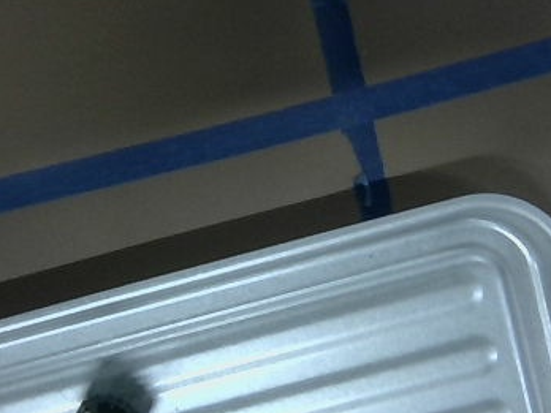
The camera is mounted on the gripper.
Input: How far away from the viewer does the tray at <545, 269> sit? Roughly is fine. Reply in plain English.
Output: The tray at <545, 269> sits 21 centimeters from the camera.
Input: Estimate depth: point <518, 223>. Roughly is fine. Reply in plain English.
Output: In this image, the depth of point <518, 223> is roughly 21 centimeters.
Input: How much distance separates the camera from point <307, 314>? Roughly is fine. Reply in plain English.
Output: Measured from the camera, point <307, 314> is 22 centimeters away.
